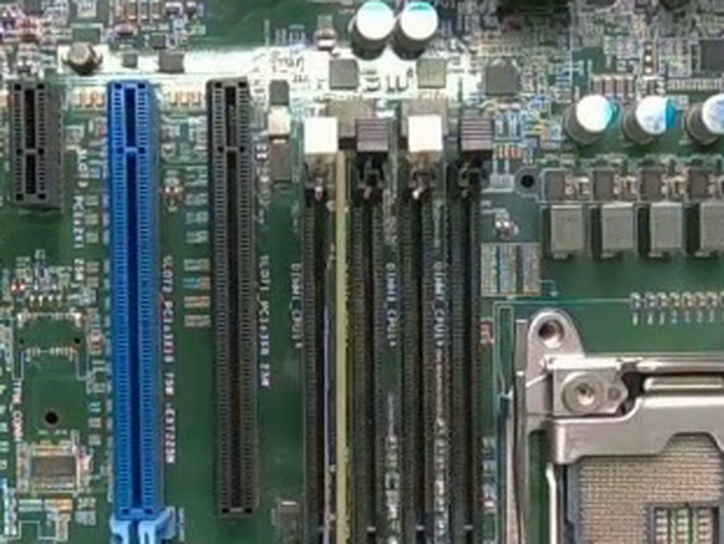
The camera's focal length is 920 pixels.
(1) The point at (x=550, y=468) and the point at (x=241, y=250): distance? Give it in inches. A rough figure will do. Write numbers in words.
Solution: three inches
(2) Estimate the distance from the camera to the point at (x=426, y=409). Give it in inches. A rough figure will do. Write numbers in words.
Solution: eight inches
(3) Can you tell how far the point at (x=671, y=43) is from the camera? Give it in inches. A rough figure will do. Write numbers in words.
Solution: eight inches
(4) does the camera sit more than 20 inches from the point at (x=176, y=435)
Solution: no
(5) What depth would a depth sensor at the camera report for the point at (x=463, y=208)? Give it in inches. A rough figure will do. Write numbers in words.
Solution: eight inches
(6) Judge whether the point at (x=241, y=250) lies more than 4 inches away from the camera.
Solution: yes
